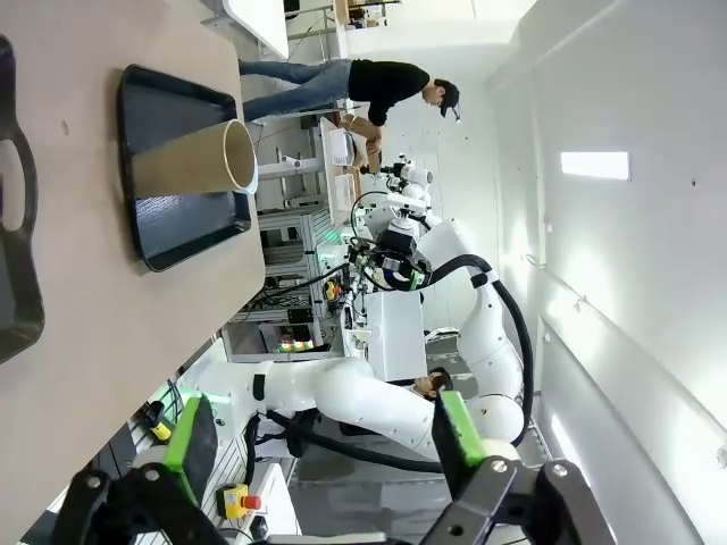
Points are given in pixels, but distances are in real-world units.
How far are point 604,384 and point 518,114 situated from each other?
2780 millimetres

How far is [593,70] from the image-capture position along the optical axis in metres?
2.208

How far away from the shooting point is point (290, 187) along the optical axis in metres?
4.424

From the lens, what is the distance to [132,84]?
18.78 inches

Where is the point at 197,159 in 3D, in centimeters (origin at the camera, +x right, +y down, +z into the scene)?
(-18.3, -14.1, 44.1)

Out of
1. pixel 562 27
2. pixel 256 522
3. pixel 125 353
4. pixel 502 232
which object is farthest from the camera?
pixel 502 232

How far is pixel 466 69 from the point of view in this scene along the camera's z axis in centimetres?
432.3

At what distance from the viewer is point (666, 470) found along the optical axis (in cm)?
161.5

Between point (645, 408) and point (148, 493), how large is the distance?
2649mm

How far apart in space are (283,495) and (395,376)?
140.1 centimetres

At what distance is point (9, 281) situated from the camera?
0.283 meters

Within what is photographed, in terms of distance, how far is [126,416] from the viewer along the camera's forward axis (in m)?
0.443

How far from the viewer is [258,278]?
3.109ft

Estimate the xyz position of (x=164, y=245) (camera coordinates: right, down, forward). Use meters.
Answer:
(-0.283, -0.052, 0.566)

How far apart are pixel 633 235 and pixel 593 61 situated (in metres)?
1.213

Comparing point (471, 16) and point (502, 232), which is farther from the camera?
point (502, 232)

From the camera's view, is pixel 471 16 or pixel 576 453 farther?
pixel 471 16

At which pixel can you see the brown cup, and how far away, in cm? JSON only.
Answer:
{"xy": [193, 159], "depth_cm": 44.2}
